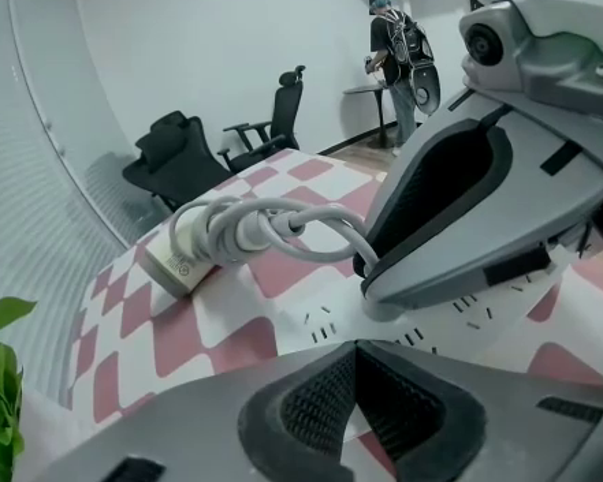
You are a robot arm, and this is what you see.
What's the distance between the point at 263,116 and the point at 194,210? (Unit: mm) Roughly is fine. 2146 mm
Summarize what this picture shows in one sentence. A gripper's-eye view of a table with a pink and white checkered cover, where another gripper is at a white power strip with a coiled cable, in a room with office chairs and a person in the background.
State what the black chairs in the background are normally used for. Sitting on
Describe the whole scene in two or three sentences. Grey gripper jaws with black ridged pads frame the view of a table covered in a pink and white checkered cloth, with a white power strip and its bundled cable on top. Another gripper reaches in from the right, and green leaves show at the left edge. Behind the table are two black office chairs, a small round table and a person wearing a backpack-like device.
